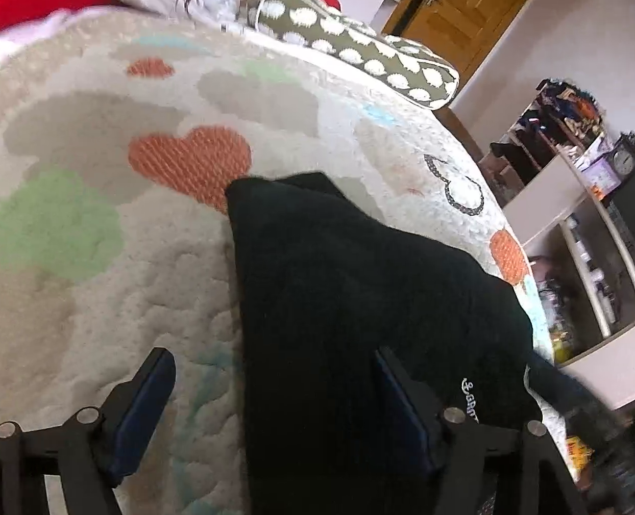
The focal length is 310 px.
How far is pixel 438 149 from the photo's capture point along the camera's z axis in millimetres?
420

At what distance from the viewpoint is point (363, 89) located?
0.446 m

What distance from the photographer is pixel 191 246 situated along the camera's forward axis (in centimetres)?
16.0

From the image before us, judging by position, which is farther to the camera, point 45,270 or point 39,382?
point 45,270

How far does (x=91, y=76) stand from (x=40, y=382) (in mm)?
261

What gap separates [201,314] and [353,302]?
0.074 metres

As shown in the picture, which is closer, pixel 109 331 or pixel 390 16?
pixel 109 331

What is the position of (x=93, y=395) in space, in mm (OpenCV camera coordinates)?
(-91, 58, 97)

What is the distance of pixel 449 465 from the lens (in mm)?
56

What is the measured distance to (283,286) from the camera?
14.9 cm

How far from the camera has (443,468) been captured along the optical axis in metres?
0.057

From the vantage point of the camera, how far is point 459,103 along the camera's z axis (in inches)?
101.60

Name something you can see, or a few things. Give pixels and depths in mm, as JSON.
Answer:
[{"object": "black knit pants", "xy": [364, 301], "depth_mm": 156}]

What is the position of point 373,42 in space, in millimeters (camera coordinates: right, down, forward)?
(113, -377, 455)

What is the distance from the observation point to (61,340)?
3.96 inches

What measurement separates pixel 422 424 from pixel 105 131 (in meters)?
0.245

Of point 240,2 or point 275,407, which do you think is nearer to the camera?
point 275,407

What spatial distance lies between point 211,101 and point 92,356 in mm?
226
